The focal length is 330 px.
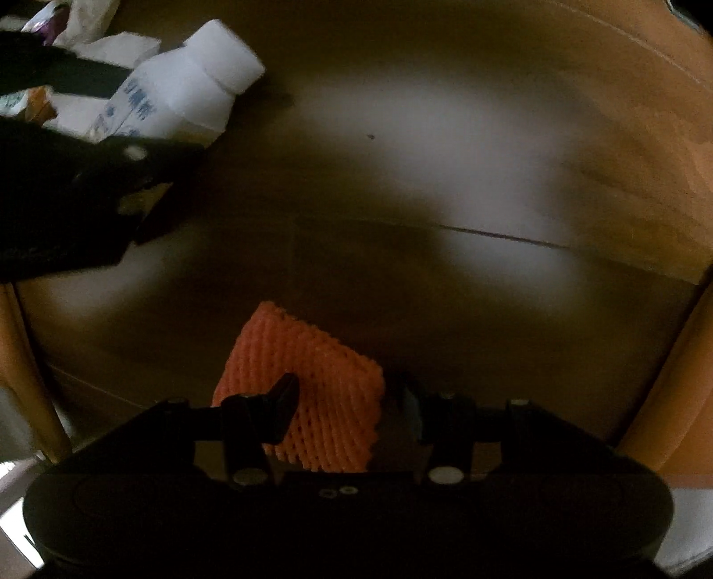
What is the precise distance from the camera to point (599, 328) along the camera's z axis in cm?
13.4

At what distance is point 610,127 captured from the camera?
0.105 metres

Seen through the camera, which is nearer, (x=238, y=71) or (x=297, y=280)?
(x=238, y=71)

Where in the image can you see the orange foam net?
[308,392]

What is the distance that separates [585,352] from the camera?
13.9 centimetres

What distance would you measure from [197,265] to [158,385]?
0.292 feet

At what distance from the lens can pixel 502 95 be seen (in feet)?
0.369

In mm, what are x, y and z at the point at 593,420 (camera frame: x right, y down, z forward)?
(143, 70, 148)

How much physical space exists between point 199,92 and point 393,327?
13.2 centimetres

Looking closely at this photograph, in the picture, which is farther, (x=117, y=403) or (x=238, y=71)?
(x=117, y=403)

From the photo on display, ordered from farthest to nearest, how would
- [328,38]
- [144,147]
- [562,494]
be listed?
1. [328,38]
2. [144,147]
3. [562,494]

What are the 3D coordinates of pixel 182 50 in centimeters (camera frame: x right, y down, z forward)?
(-6.7, -10.0, 9.0)

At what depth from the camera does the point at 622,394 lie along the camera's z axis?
0.465 ft

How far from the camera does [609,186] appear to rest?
4.52 inches

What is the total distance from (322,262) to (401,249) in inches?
1.38

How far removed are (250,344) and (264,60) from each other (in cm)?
13.5

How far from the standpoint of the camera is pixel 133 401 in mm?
191

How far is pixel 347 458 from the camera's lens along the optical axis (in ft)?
0.467
